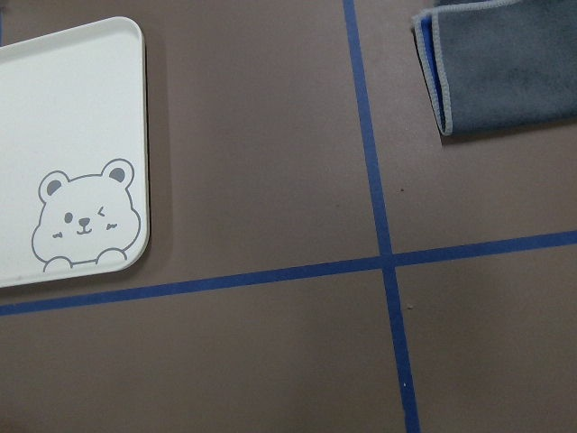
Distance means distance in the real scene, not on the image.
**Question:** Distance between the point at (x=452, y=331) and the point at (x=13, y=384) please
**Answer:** 38.6 centimeters

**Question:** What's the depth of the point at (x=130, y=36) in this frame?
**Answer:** 43.8 centimeters

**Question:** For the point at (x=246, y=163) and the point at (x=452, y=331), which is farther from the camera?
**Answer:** The point at (x=246, y=163)

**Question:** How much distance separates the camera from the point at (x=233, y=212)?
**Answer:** 37.1 centimeters

